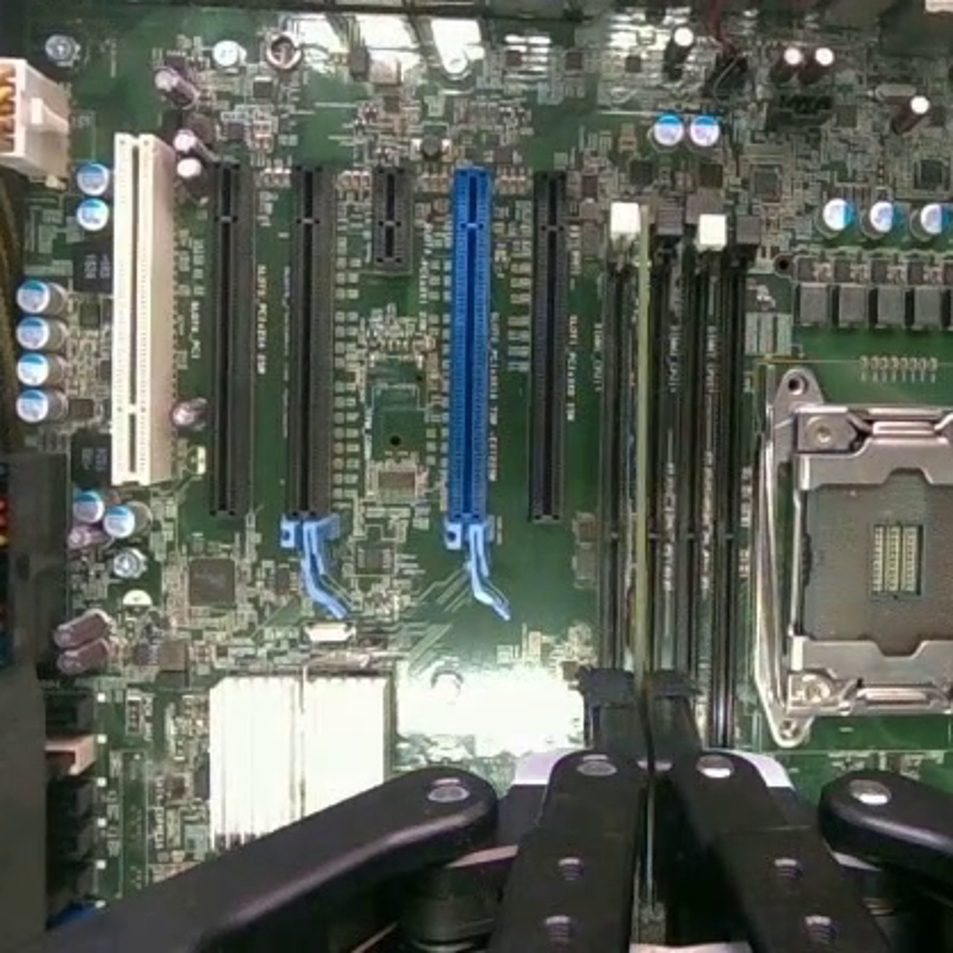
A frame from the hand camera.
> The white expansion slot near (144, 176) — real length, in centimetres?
Around 8.5 cm, longest side.
